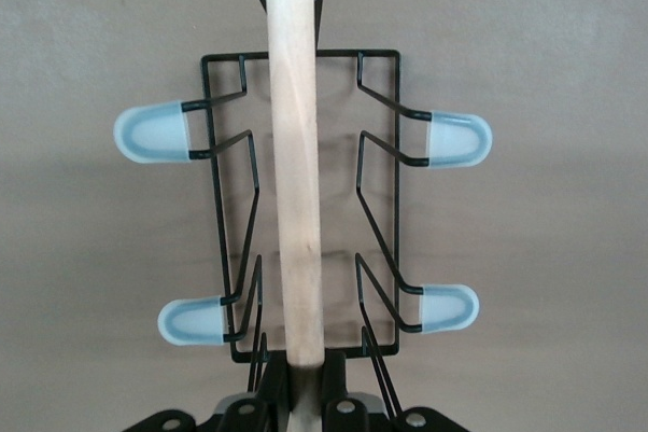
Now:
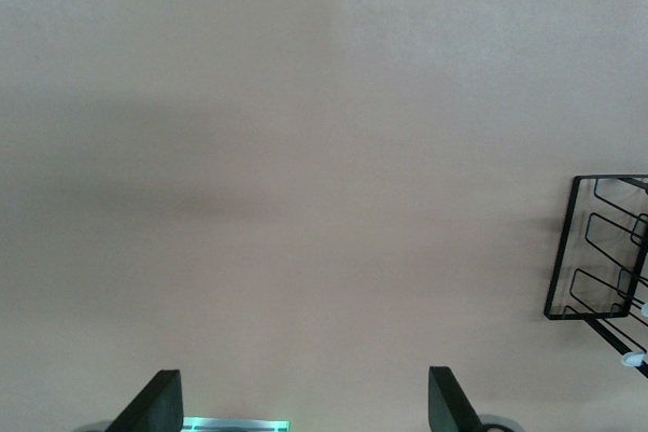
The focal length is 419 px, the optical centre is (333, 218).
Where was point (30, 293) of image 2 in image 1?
[104, 407]
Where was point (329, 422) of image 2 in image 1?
out of view
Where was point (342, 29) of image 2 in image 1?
out of view
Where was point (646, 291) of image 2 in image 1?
out of view
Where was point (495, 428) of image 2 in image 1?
on the gripper
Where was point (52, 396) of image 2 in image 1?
out of view
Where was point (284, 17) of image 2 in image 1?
out of view
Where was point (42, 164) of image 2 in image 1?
[125, 190]
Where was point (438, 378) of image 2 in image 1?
on the gripper
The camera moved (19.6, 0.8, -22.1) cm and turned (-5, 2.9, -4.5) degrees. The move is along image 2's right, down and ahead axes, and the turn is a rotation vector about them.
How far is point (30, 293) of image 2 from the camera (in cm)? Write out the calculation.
Match in image 1: (104, 407)
Lens distortion: small
Without the rotation = (104, 407) rotated by (5, -2.9, 4.5) degrees = (71, 350)
Parallax in y = 350 - 293 = 57 px
Pixels from centre = 350 - 218 = 132 px
Depth = (focal length · move down - pixels from centre · move ahead) / parallax = (419 · 0.8 - 132 · (-22.1)) / 57 = (335.2 - (-2917.2)) / 57 = 3252.4 / 57 = 57.1 cm
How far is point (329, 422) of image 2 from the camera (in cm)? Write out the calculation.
Match in image 1: out of view, so can't triangulate
Depth by eye ≈ 69.0 cm
